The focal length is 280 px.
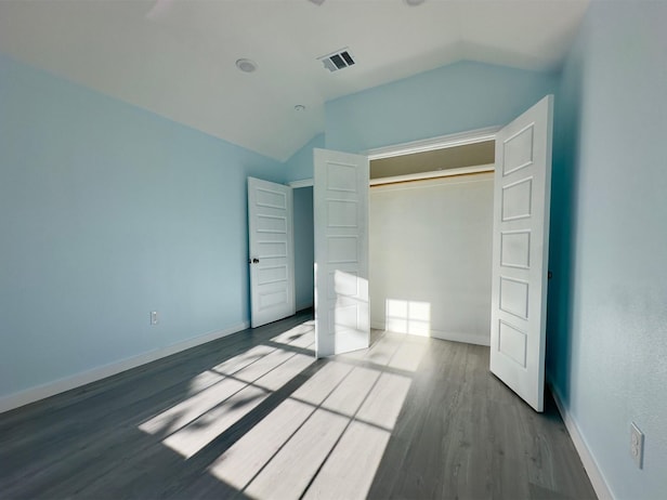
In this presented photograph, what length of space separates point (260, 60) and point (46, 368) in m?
3.30

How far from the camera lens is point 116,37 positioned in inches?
85.1

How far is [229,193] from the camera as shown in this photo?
12.4 feet

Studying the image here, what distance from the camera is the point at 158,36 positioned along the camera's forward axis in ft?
7.50

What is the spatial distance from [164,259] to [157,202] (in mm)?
617

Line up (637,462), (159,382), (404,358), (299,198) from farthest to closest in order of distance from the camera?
(299,198)
(404,358)
(159,382)
(637,462)

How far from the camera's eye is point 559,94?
2.30 m

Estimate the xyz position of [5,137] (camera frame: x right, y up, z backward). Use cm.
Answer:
(-241, 82, -198)

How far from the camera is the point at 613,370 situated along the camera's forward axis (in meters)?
1.28

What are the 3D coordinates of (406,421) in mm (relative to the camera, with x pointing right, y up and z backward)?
(504, -1186, -1914)

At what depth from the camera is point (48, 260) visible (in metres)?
2.19

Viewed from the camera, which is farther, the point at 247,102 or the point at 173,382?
the point at 247,102

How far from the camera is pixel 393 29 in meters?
2.28

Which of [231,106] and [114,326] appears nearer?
[114,326]

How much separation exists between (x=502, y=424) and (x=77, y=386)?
3.38 m

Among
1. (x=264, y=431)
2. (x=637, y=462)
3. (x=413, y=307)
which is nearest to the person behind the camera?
(x=637, y=462)

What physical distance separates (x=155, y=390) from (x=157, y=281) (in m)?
1.13

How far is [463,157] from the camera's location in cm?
397

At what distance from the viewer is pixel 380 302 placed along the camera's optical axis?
12.8 feet

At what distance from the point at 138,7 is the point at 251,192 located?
7.17 ft

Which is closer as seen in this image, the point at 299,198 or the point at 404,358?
the point at 404,358

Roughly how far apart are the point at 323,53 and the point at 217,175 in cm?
197

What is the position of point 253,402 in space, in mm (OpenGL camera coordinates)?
(-622, -1186, -2141)
